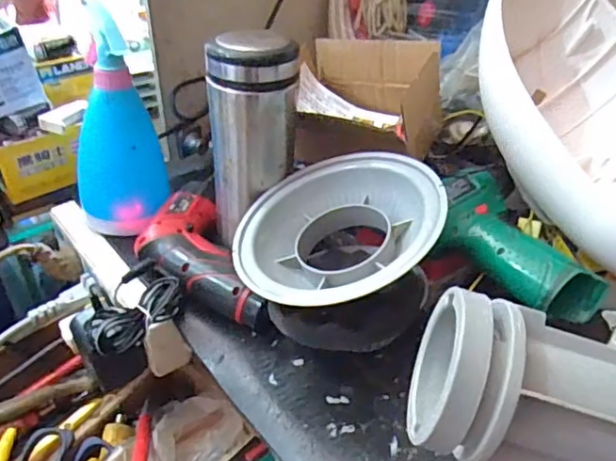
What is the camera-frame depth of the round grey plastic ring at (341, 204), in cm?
41.8
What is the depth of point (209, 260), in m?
0.45
